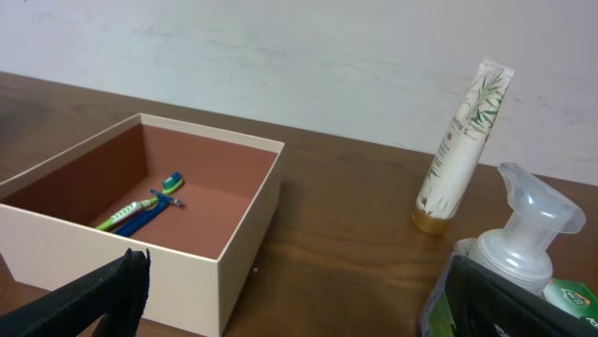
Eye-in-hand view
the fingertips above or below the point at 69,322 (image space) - above
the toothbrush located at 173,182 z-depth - 15 inches
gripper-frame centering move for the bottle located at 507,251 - right by 5 inches, down by 2 inches
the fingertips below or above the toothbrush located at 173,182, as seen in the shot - below
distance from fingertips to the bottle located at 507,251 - 6 inches
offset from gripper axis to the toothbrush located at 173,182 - left by 6 inches, down by 4 inches
